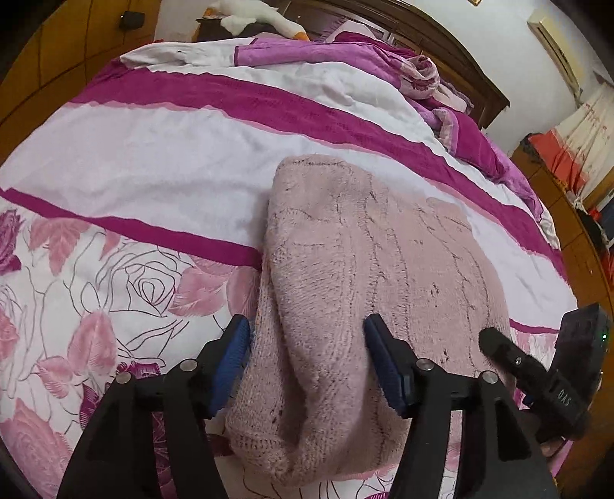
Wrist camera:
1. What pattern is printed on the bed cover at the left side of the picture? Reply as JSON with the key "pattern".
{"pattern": "floral"}
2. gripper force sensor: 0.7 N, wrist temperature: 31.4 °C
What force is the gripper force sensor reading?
The gripper force sensor reads 0.7 N.
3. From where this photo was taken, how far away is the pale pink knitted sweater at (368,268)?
About 139 millimeters.
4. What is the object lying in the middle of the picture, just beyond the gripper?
It is a pale pink knitted garment or cloth, loosely folded on the bed.
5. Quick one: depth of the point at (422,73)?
About 431 millimeters.
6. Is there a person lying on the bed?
No, nobody is there.
